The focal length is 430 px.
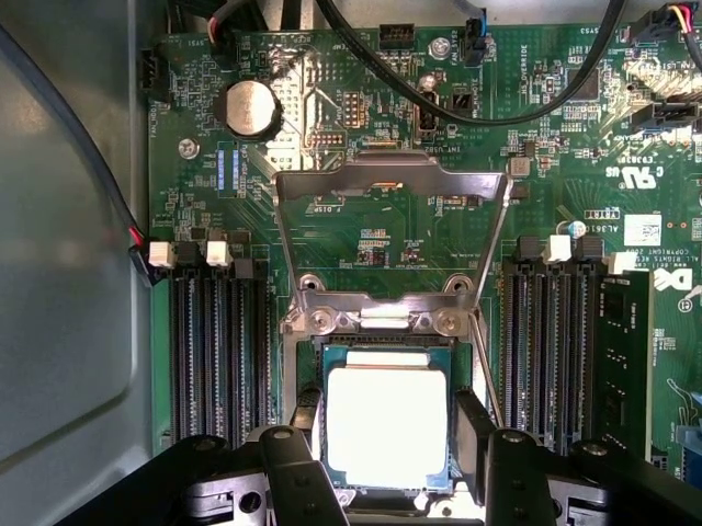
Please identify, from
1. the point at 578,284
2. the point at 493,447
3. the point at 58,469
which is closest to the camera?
the point at 493,447

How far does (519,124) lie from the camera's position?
15.8 cm

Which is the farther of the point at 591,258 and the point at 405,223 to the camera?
the point at 405,223

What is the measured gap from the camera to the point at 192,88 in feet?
0.54

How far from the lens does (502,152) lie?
15.8 centimetres

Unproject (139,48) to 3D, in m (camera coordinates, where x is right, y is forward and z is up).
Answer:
(-0.078, 0.158, 0.081)

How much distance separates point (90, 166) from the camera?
136 millimetres

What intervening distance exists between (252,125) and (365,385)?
0.337 feet

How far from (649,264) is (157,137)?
191mm

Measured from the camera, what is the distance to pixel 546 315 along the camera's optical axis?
0.16 m

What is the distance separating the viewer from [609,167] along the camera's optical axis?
157 millimetres

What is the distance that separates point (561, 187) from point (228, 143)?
0.12 metres

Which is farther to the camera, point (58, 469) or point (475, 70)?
point (475, 70)

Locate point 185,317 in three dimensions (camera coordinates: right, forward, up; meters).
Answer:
(-0.062, 0.163, -0.019)

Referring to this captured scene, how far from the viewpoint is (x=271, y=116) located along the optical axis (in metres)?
0.16

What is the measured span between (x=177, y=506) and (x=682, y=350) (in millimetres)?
174

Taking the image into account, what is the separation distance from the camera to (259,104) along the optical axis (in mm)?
158
